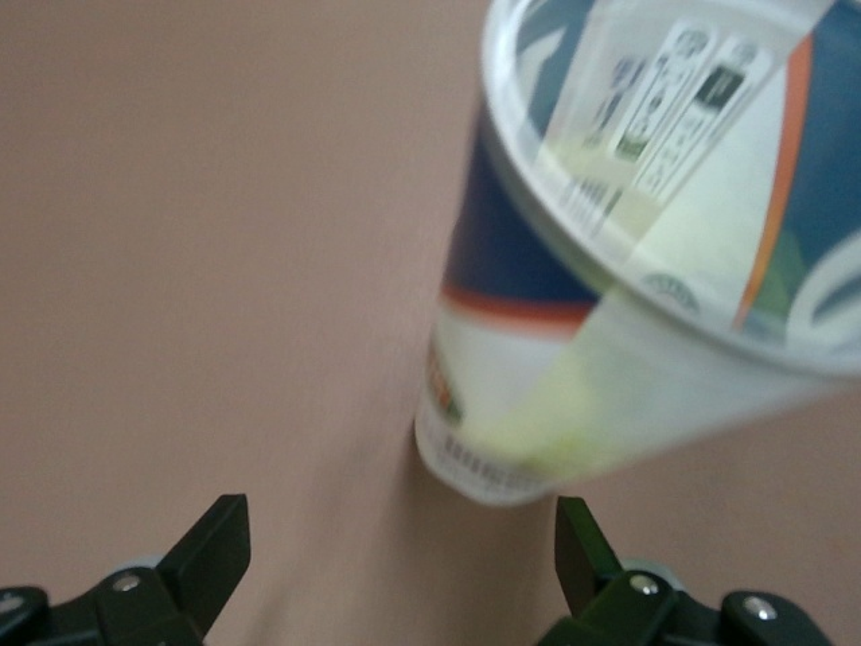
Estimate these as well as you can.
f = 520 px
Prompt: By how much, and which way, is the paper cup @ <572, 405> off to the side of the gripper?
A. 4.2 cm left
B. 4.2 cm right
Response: B

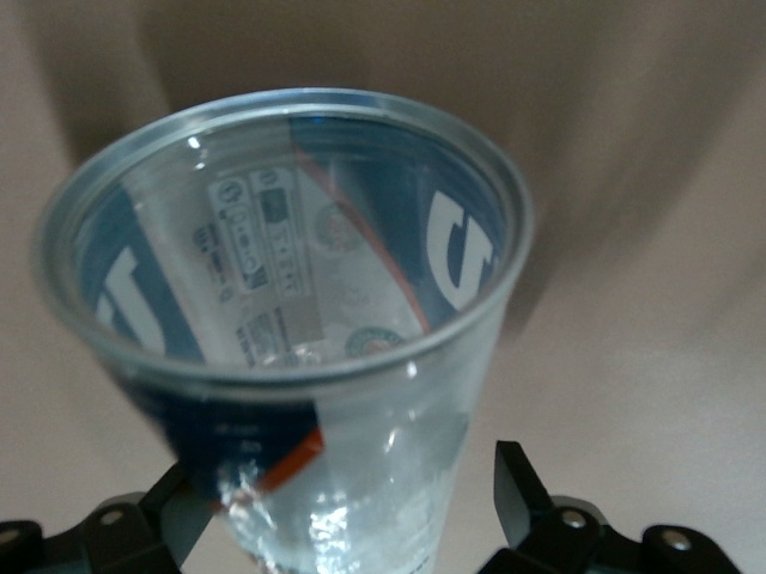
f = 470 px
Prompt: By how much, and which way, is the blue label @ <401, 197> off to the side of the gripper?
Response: 1.5 cm right.

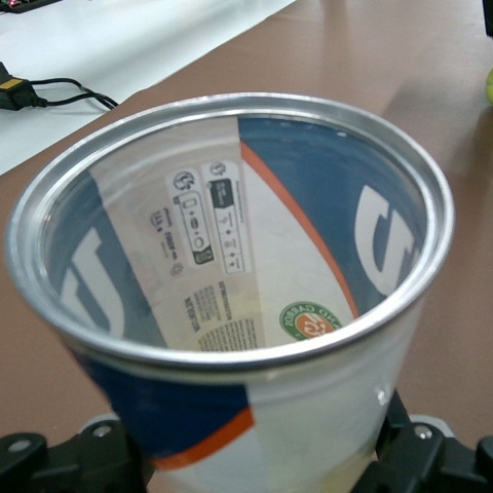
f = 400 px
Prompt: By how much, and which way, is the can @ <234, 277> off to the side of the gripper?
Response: 1.7 cm left.

